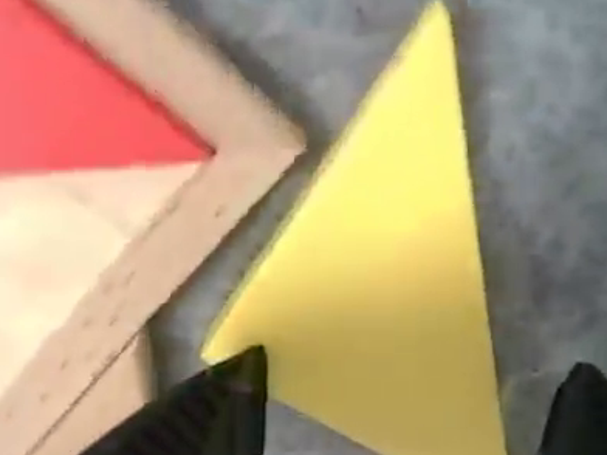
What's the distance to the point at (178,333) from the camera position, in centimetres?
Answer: The camera is 12.1cm from the point at (178,333).
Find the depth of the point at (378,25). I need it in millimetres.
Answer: Somewhere near 103mm.
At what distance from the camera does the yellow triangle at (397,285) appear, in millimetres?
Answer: Close to 111mm.
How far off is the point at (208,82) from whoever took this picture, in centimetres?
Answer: It's roughly 9.8cm from the lens.
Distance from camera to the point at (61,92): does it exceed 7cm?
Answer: yes
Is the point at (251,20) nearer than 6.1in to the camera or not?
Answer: yes
